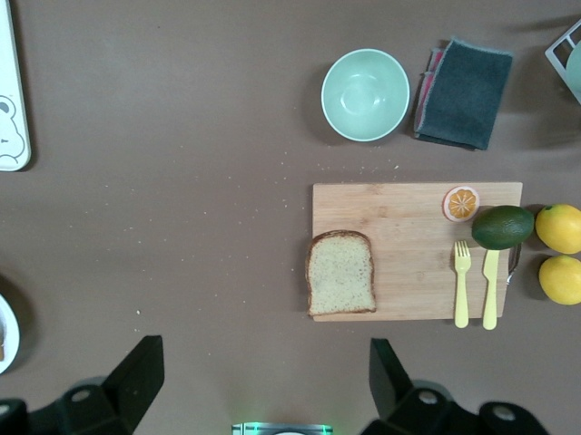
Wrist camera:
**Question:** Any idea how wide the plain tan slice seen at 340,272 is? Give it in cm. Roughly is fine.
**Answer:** 11

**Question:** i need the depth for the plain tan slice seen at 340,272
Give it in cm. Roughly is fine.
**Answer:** 56

